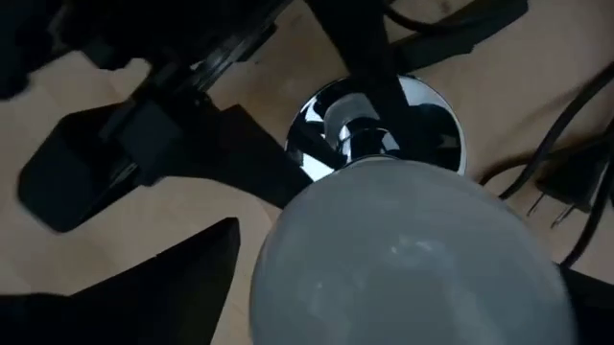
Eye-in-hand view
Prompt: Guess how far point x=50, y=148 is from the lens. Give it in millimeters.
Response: 96

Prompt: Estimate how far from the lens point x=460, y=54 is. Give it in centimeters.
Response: 16.7

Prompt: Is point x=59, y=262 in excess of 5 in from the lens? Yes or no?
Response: yes

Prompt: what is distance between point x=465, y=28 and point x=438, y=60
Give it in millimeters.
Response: 20

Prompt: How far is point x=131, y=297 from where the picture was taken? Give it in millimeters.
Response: 56

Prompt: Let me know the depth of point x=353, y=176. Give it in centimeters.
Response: 6.5

